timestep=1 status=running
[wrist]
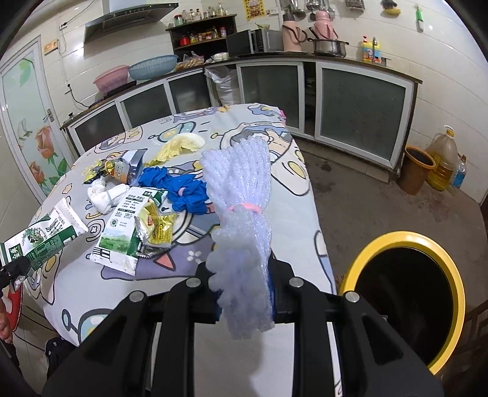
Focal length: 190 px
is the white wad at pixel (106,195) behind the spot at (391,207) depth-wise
No

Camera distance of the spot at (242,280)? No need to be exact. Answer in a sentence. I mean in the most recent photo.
The spot at (242,280) sits about 76 millimetres away.

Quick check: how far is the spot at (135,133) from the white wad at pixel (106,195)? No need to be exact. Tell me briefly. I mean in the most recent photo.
Estimated: 451 millimetres.

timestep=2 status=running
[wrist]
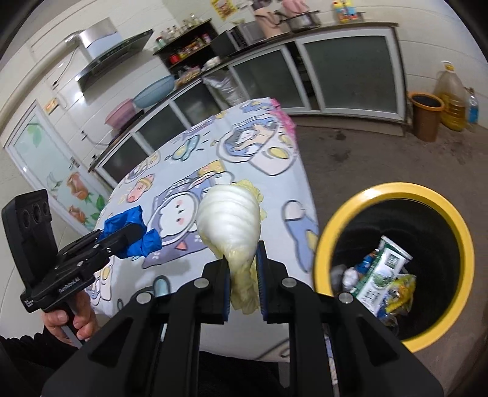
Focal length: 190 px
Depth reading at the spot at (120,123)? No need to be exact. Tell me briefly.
1393 millimetres.

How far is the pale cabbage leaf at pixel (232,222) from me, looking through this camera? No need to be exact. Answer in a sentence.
It's roughly 104 millimetres from the lens.

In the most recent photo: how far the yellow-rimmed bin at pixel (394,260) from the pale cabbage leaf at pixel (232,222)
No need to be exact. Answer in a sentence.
That's roughly 374 millimetres.

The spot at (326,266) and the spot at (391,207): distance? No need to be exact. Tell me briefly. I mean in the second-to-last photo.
Around 1027 millimetres, point to point.

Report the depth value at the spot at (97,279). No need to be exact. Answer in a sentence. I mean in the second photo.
It's 378 millimetres away.

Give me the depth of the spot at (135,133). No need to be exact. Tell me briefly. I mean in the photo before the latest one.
Estimated at 621 millimetres.

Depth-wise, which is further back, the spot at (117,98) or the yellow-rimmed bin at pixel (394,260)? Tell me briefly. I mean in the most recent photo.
The spot at (117,98).

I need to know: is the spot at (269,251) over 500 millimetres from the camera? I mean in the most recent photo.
No

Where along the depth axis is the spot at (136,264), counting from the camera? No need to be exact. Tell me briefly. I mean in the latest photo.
Close to 342 millimetres.

